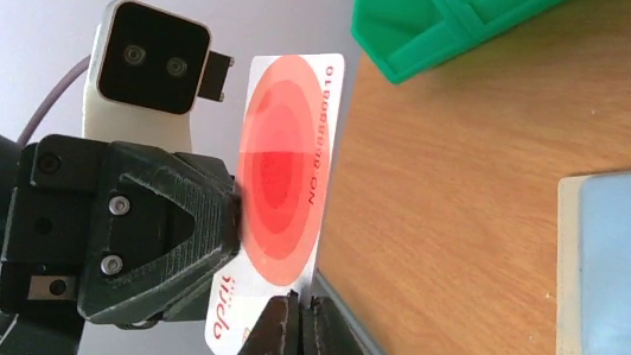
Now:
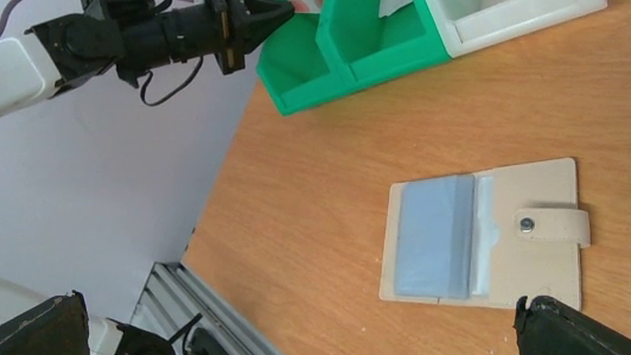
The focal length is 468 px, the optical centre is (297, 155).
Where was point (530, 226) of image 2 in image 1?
out of view
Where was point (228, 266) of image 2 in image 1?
[356, 273]
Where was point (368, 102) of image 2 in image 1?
[509, 50]
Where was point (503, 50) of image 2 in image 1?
out of view
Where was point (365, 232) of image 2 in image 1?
[525, 249]
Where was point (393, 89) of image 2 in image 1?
[546, 24]
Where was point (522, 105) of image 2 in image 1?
out of view
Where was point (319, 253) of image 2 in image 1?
[461, 272]
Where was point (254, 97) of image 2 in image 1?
[364, 60]
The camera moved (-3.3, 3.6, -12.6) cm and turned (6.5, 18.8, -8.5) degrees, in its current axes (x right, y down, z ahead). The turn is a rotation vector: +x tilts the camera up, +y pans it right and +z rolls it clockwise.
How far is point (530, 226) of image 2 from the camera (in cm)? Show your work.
Match in image 1: out of view, so can't triangulate
Depth ≈ 30.8 cm
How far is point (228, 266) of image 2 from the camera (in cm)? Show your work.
Match in image 1: (356, 273)
Lens distortion: small
Without the rotation = (356, 273) rotated by (-6.5, -18.8, 8.5) degrees = (177, 331)
Parallax in y = 331 − 266 = 65 px
Pixels from centre = 331 − 155 = 176 px
Depth = (focal length × move down − pixels from centre × move ahead) / parallax = (468 × 3.6 − 176 × (-12.6)) / 65 = (1684.8 − (-2217.6)) / 65 = 3902.4 / 65 = 60.0 cm
